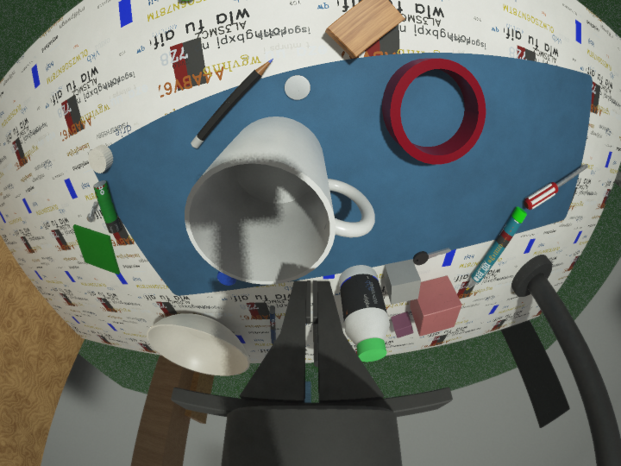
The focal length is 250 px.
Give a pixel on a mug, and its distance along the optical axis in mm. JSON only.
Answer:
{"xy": [270, 205], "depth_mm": 242}

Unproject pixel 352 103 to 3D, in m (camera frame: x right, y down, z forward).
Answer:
(0.035, -0.109, 0.193)

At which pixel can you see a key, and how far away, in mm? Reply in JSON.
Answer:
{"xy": [425, 256], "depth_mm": 294}

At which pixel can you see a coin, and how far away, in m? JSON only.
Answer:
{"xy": [297, 87], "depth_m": 0.183}

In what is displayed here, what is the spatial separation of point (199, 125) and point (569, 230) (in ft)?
1.869

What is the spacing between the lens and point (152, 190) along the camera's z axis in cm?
23.6

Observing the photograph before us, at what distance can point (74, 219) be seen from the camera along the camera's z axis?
0.254 meters

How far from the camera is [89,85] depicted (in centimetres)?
15.8

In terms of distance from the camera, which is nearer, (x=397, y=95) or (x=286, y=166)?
(x=286, y=166)

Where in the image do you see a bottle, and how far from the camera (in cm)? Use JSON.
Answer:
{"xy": [364, 311], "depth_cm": 24.9}

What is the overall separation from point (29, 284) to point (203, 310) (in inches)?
21.47

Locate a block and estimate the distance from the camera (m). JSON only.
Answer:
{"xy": [364, 25], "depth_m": 0.138}

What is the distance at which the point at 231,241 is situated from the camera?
0.181 m

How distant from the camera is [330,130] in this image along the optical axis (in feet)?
0.683

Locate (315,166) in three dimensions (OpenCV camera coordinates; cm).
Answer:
(0.3, -3.9, 14.4)

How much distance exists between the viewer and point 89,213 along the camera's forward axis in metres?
0.245

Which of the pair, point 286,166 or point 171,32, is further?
point 171,32

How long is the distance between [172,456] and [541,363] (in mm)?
2629

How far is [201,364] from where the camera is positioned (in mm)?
409

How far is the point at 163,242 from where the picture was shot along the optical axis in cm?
27.9

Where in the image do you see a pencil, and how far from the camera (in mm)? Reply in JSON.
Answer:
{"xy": [229, 103], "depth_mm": 183}

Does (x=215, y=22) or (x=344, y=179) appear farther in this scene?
(x=344, y=179)

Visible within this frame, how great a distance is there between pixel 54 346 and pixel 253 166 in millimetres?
762
